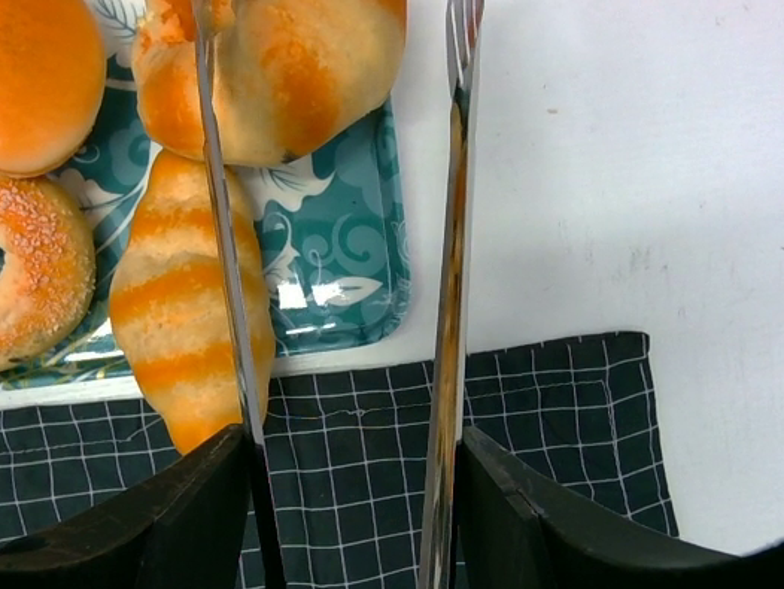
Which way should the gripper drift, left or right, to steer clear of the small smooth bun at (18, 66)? Right.
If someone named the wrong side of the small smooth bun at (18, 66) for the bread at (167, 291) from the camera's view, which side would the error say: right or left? Left.
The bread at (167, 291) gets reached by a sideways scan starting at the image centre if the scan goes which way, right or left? Left.
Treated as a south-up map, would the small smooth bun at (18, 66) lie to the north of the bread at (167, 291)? No.
